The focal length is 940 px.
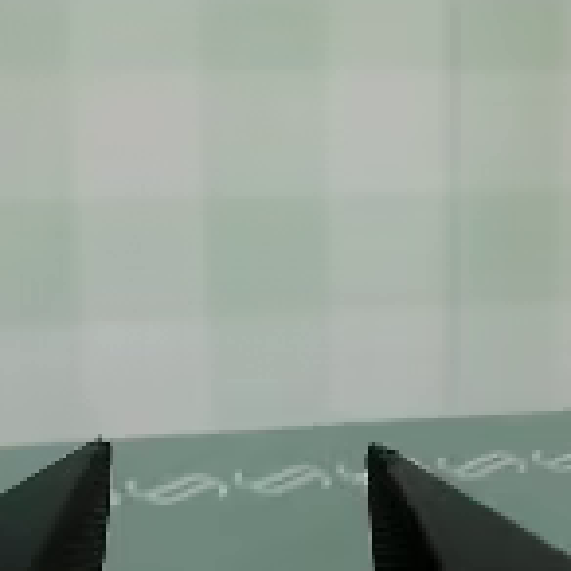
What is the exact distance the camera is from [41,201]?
0.910 ft

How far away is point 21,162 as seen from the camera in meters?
0.275

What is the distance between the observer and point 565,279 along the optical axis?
31.6 centimetres

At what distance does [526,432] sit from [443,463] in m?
0.031

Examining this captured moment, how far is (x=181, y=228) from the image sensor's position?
0.941 feet

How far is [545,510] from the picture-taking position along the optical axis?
1.075ft

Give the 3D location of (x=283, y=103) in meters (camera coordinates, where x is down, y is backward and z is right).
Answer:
(-0.055, -0.288, -0.001)

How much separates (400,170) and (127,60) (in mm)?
90

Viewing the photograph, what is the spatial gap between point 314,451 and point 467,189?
0.098 meters

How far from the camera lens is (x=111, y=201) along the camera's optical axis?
28.1cm

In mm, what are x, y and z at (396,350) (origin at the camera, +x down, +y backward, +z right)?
(21, -307, 36)

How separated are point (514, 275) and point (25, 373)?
0.160 m

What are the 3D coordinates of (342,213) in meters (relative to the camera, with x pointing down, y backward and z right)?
(-0.023, -0.297, 0.018)

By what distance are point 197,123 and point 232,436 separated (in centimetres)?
9.9

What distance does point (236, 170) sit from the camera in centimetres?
28.8

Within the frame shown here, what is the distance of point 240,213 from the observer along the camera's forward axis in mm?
290

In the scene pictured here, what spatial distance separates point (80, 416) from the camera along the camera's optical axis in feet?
0.947

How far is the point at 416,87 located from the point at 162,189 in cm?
8.5
